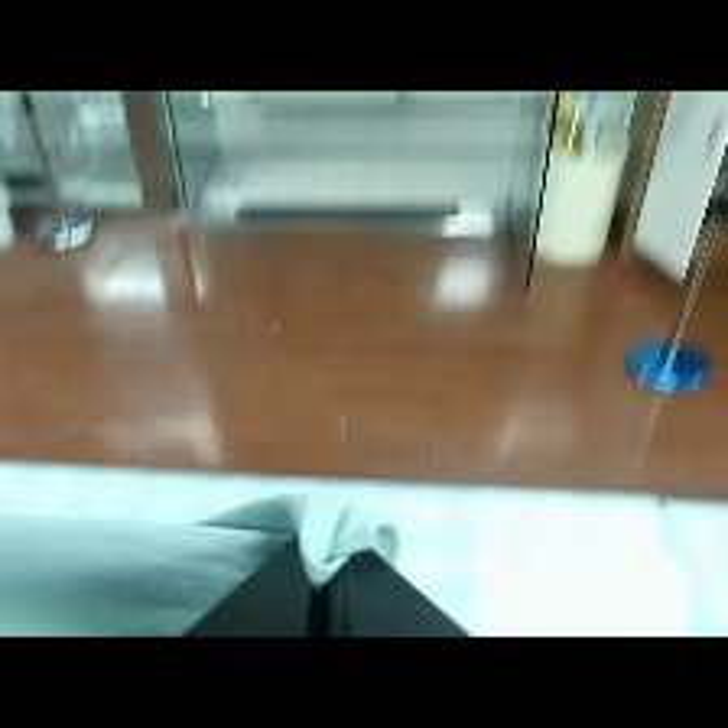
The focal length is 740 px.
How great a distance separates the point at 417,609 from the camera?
14.3 centimetres

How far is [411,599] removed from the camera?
0.147m

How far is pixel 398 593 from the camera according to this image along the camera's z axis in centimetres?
15.1

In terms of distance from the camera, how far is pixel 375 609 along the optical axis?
143mm
